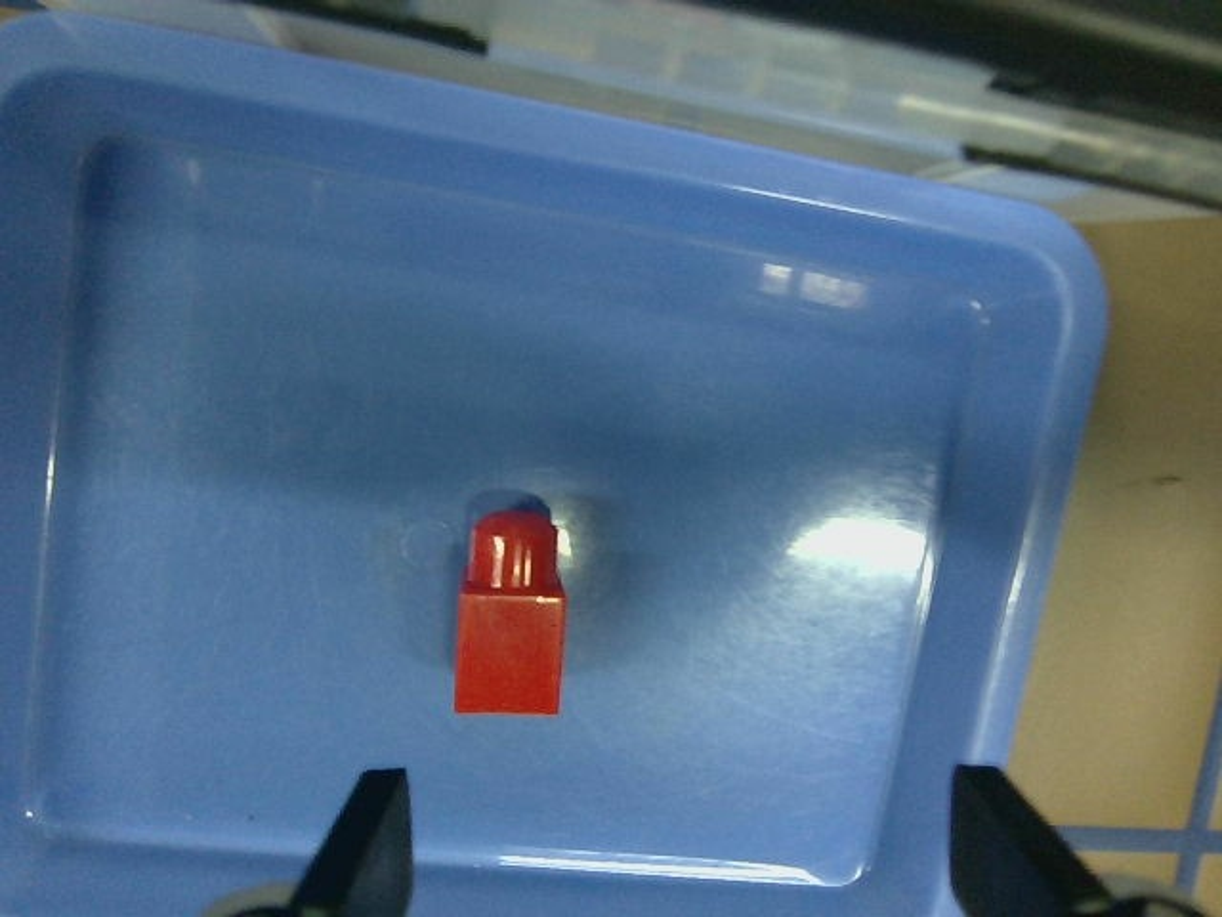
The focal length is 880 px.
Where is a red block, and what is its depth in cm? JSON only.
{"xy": [510, 600], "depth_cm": 25.3}
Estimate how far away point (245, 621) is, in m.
0.276
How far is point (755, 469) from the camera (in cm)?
29.2
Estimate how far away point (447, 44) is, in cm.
11.4
